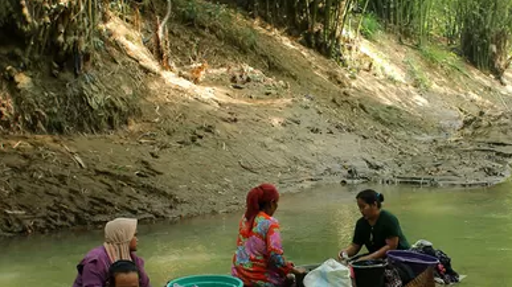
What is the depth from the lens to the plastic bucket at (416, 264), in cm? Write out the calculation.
Edge pixels: (388, 253), (435, 267)
Actual size across the view ≈ 33.3 cm
Size in pixels = √((435 - 388)² + (267 - 253)²) = 49 px
Focal length ≈ 880 px
Depth = focal length · actual size / size in pixels = 880 · 33.3 / 49 = 598.0 cm
